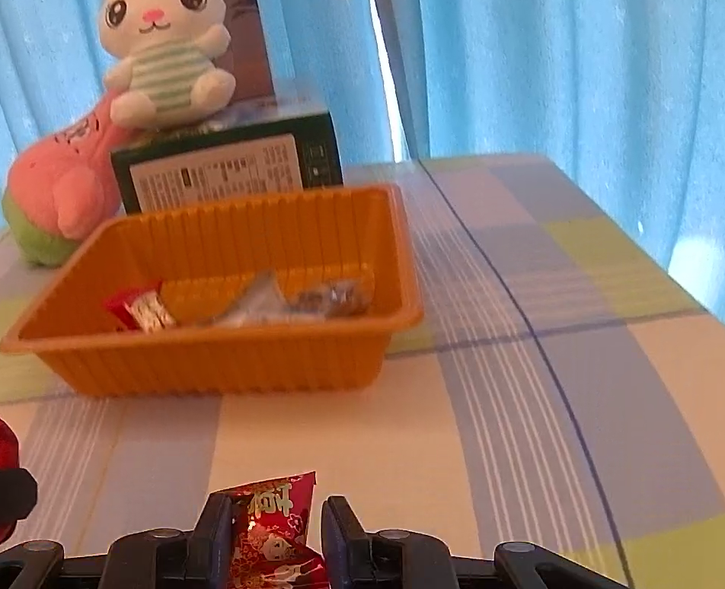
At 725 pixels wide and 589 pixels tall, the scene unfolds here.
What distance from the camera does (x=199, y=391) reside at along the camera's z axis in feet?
1.210

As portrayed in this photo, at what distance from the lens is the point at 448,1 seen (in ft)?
2.336

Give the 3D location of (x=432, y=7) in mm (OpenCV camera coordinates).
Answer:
(106, -390, 704)

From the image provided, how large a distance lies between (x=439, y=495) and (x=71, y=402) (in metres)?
0.269

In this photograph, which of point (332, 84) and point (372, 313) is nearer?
point (372, 313)

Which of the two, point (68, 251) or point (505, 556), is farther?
point (68, 251)

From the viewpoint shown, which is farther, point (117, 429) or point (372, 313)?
point (372, 313)

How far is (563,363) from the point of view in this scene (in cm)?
36.5

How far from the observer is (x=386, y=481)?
29.6 centimetres

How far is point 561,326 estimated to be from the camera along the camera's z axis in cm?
39.7

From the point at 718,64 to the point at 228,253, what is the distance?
2.348 ft

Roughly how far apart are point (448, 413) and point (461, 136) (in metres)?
0.574

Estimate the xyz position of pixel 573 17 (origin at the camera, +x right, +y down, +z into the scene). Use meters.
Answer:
(0.290, -0.373, 0.662)

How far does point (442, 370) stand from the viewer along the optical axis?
1.212ft

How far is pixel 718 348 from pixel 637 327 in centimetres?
6.7

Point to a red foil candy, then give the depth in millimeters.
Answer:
(275, 548), 125 millimeters

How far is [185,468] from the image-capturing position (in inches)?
12.27

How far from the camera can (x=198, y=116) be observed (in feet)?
1.625
